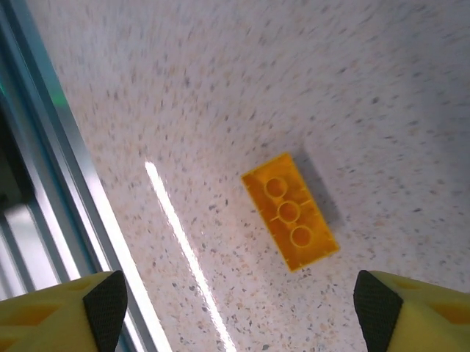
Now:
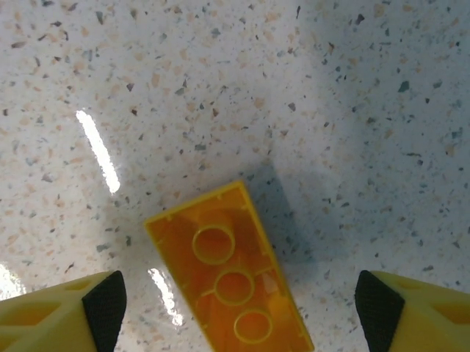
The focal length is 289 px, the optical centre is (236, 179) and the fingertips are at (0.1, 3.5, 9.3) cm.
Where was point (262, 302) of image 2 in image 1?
[305, 221]
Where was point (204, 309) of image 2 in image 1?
[273, 226]
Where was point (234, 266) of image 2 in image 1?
[288, 199]
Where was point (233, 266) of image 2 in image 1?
[287, 199]
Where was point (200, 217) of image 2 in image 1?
[268, 172]
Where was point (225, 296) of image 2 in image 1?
[284, 218]
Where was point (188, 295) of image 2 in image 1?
[264, 217]
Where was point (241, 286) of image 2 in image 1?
[293, 211]
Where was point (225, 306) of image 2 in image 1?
[285, 224]
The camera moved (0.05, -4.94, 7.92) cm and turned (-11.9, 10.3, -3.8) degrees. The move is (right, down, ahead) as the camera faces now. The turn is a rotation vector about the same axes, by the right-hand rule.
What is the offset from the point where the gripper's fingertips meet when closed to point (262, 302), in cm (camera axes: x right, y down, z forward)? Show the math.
Match in image 1: (305, 221)
Lens distortion: small
Corrected for the turn = (305, 221) rotated by (11.9, -10.3, 3.8) degrees = (250, 163)
Disparity in y = 163 - 302 = -139 px
Pixels from centre = 163 - 179 = -16 px
Depth = (focal length × move down - pixels from centre × move ahead) / disparity = (289 × (-4.94) - (-16) × 7.92) / (-139) = (-1427.66 - (-126.72)) / (-139) = -1300.94 / (-139) = 9.4 cm
Right of the camera = (x - centre x) × depth / focal length = (262 - 236) × 9.4 / 289 = 0.8 cm
Down from the camera = (y - centre y) × depth / focal length = (302 - 179) × 9.4 / 289 = 4.0 cm
Offset = (right, down, depth) - fingertips = (0.8, 4.0, 9.4) - (0.1, 3.5, 9.3) = (0.7, 0.5, 0.1) cm
Would closing now pinch that exact spot? yes
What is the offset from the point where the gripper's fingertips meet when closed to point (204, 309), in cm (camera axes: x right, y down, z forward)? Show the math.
Match in image 1: (273, 226)
Lens distortion: small
Corrected for the turn = (273, 226) rotated by (11.9, -10.3, 3.8) degrees = (219, 166)
Disparity in y = 166 - 309 = -143 px
Pixels from centre = 166 - 179 = -13 px
Depth = (focal length × move down - pixels from centre × move ahead) / disparity = (289 × (-4.94) - (-13) × 7.92) / (-143) = (-1427.66 - (-102.96)) / (-143) = -1324.7 / (-143) = 9.3 cm
Right of the camera = (x - centre x) × depth / focal length = (204 - 236) × 9.3 / 289 = -1.0 cm
Down from the camera = (y - centre y) × depth / focal length = (309 - 179) × 9.3 / 289 = 4.2 cm
Offset = (right, down, depth) - fingertips = (-1.0, 4.2, 9.3) - (0.1, 3.5, 9.3) = (-1.1, 0.7, 0.0) cm
Would closing now pinch that exact spot? yes
